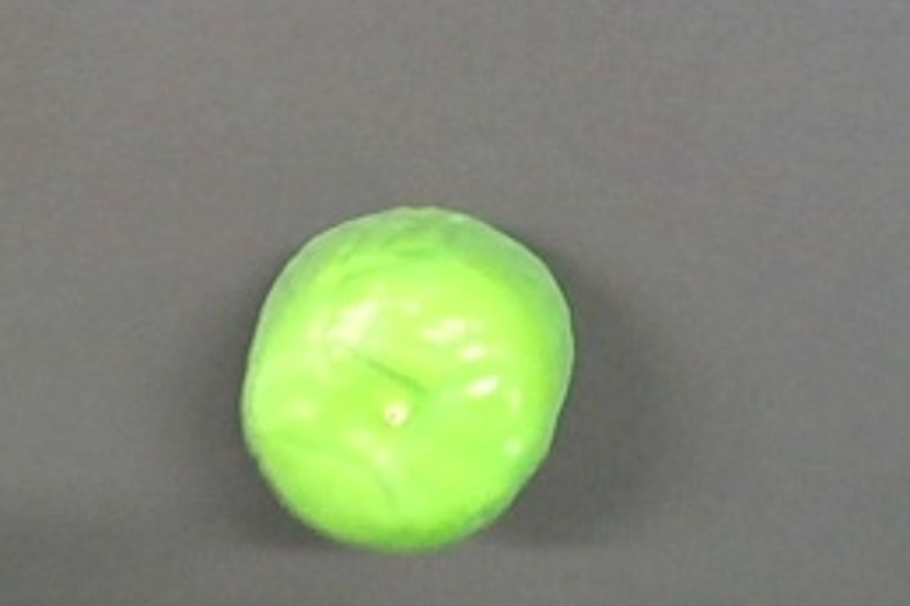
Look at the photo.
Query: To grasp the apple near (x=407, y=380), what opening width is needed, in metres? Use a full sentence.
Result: The breadth of the apple near (x=407, y=380) is about 0.068 metres.
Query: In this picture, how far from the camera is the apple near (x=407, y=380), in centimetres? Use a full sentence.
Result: The z-distance from the camera to the apple near (x=407, y=380) is 28.0 centimetres.
